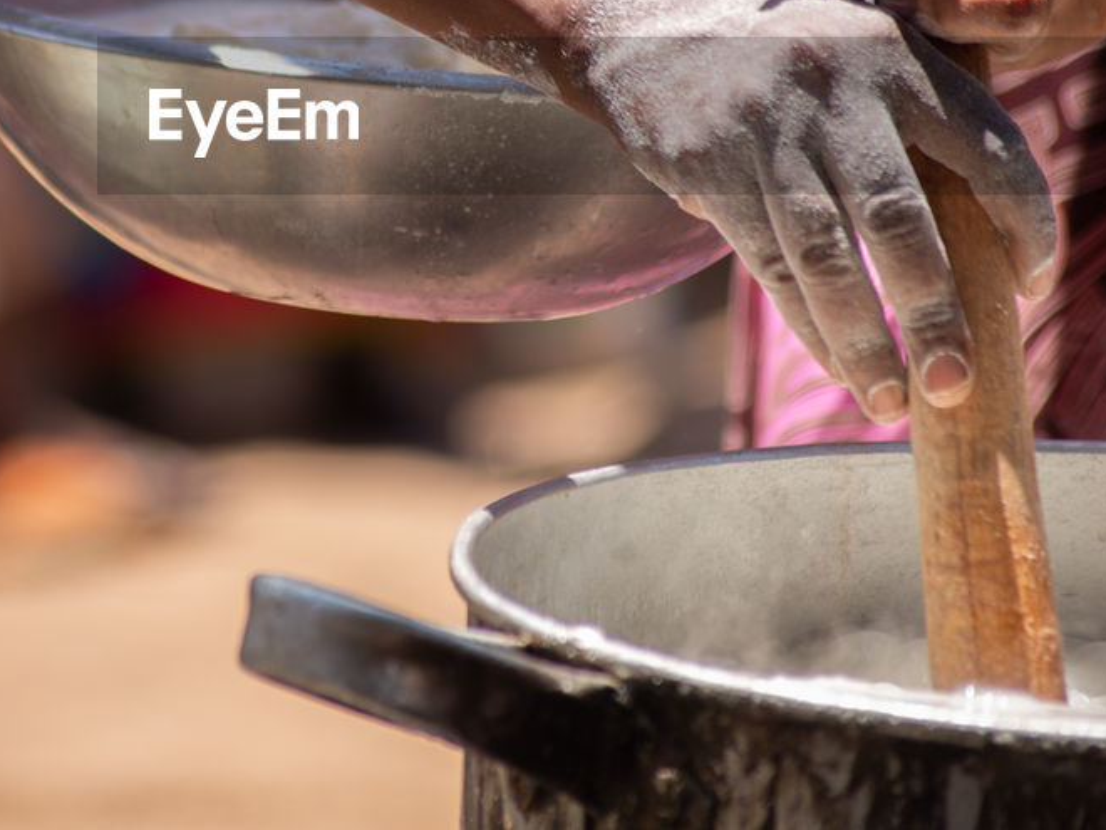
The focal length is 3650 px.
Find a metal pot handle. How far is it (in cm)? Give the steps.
Pixel: (448, 684)
Edges: (250, 616), (649, 753)
Span in the image = sqrt((649 - 250)^2 + (753 - 616)^2) = 422 px
Actual span ≈ 14.8 cm
Distance = focal length * actual span / span in the image = 3650 * 14.8 / 422 = 128.0 cm
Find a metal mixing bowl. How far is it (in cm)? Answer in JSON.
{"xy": [272, 203], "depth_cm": 153.4}
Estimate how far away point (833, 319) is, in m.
1.33
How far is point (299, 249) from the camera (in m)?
1.55
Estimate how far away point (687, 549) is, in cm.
151.5
